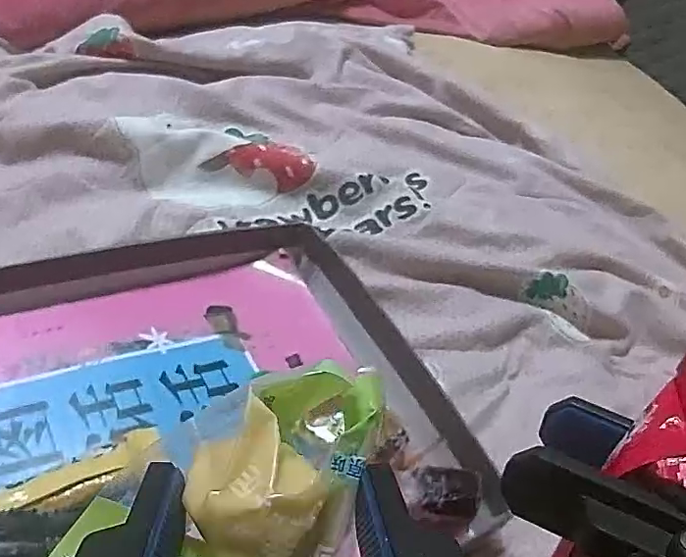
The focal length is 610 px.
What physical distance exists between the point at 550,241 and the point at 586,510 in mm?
369

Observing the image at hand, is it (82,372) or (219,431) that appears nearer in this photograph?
(219,431)

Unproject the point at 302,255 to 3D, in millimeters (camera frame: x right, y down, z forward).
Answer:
(-26, -15, 394)

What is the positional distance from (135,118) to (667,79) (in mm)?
1433

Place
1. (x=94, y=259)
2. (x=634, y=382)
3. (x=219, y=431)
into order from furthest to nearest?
(x=634, y=382)
(x=94, y=259)
(x=219, y=431)

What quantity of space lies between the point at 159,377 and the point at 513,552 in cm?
20.6

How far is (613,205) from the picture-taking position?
559mm

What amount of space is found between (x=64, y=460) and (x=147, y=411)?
0.164ft

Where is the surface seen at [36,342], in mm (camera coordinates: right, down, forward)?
(-165, 33, 296)

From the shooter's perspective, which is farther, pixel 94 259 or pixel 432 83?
pixel 432 83

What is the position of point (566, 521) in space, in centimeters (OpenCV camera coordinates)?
(5.3, 5.4, 12.5)

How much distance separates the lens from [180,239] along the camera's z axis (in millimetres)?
351

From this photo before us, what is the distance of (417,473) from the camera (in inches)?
11.10

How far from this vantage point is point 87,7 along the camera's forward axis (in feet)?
1.936

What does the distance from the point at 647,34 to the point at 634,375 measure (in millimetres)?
1354

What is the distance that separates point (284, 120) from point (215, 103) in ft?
0.209

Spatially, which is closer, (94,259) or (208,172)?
(94,259)

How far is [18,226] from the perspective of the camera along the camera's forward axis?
360mm

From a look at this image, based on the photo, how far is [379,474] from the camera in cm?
11.2

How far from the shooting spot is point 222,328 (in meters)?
0.343

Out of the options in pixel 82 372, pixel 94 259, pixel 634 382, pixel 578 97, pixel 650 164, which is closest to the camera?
pixel 82 372

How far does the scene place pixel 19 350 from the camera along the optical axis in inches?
11.38

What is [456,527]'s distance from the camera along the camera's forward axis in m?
0.269
